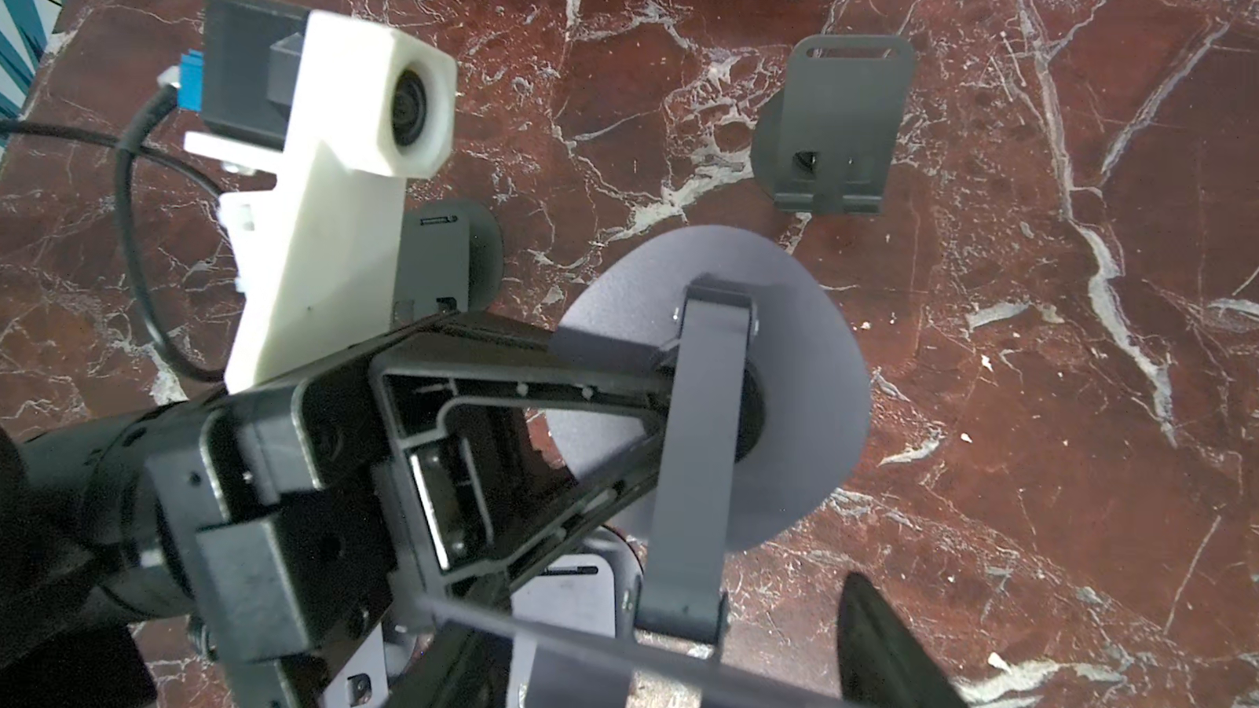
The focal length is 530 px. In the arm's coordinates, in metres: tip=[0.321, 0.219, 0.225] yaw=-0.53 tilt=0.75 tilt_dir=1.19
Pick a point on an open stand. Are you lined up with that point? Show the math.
Open stand: pixel (832, 127)
Spot straight below the gripper: (679, 589)
Gap right in the picture ≈ 0.062 m
Gap up in the picture ≈ 0.174 m
Picture right, in the arm's axes = (cos(yaw), sin(yaw)) = (cos(-0.53), sin(-0.53)) = (0.863, -0.506)
Picture up, in the arm's axes = (-sin(yaw), cos(yaw)) = (0.506, 0.863)
Move = gap right · picture right + gap up · picture up = 0.062 · (0.863, -0.506) + 0.174 · (0.506, 0.863) = (0.142, 0.119) m
New position = tip + move = (0.321, 0.219) + (0.142, 0.119) = (0.463, 0.338) m
Length of the move = √(0.142² + 0.119²) = 0.185 m
Lined up (within 0.02 m)? 0.185 ≥ 0.02, so no
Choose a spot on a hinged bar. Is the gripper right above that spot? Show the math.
Hinged bar: pixel (698, 455)
Spot straight below the gripper: (679, 589)
Gap right in the picture ≈ 0.004 m
Gap up in the picture ≈ 0.023 m
Picture right, in the arm's axes = (cos(yaw), sin(yaw)) = (cos(-0.53), sin(-0.53)) = (0.863, -0.506)
Picture up, in the arm's axes = (-sin(yaw), cos(yaw)) = (0.506, 0.863)
Move = gap right · picture right + gap up · picture up = 0.004 · (0.863, -0.506) + 0.023 · (0.506, 0.863) = (0.015, 0.018) m
New position = tip + move = (0.321, 0.219) + (0.015, 0.018) = (0.336, 0.237) m
Length of the move = √(0.015² + 0.018²) = 0.023 m
Lined up (within 0.02 m)? 0.023 ≥ 0.02, so no
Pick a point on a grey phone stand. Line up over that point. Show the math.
Grey phone stand: pixel (811, 364)
Spot straight below the gripper: (679, 589)
Gap right in the picture ≈ 0.032 m
Gap up in the picture ≈ 0.045 m
Picture right, in the arm's axes = (cos(yaw), sin(yaw)) = (cos(-0.53), sin(-0.53)) = (0.863, -0.506)
Picture up, in the arm's axes = (-sin(yaw), cos(yaw)) = (0.506, 0.863)
Move = gap right · picture right + gap up · picture up = 0.032 · (0.863, -0.506) + 0.045 · (0.506, 0.863) = (0.050, 0.023) m
New position = tip + move = (0.321, 0.219) + (0.050, 0.023) = (0.371, 0.242) m
Length of the move = √(0.050² + 0.023²) = 0.055 m
Lined up already (within 0.02 m)? 0.055 ≥ 0.02, so no
